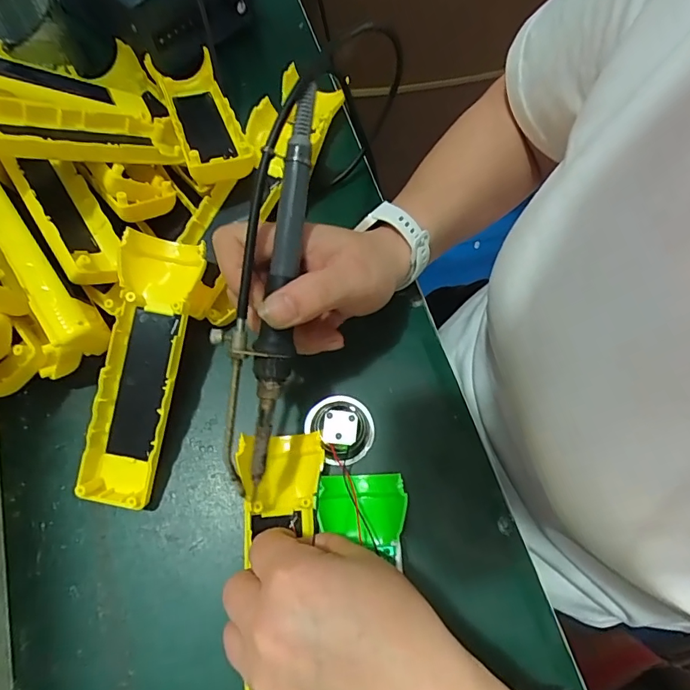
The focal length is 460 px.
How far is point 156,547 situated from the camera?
28.0cm

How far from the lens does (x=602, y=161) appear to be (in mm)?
217

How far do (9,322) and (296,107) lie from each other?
0.681 ft

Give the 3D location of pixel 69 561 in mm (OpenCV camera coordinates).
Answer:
(-164, 129, 276)

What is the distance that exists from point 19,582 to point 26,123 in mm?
275

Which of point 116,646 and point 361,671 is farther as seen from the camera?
point 116,646

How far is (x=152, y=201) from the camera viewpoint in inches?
12.40

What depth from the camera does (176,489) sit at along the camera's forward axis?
290 mm

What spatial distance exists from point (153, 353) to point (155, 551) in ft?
0.393

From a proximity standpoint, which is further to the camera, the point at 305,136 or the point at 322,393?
the point at 322,393

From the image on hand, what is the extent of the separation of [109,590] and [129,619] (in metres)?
0.020

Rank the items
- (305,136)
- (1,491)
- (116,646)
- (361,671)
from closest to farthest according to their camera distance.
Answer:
(361,671), (305,136), (116,646), (1,491)

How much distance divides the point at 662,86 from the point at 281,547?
0.855 feet

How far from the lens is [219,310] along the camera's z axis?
0.316 metres

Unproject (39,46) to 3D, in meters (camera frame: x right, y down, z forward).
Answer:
(-0.237, -0.232, 0.360)

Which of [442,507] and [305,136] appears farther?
[442,507]

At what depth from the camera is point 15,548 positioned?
0.909 ft

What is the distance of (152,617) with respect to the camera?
268 millimetres

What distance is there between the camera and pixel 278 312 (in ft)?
0.727

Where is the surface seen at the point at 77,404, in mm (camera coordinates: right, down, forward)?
(-179, 40, 310)

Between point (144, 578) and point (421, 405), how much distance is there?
20.2cm

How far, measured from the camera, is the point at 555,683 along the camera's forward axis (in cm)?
25.7

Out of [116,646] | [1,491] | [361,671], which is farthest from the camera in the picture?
[1,491]
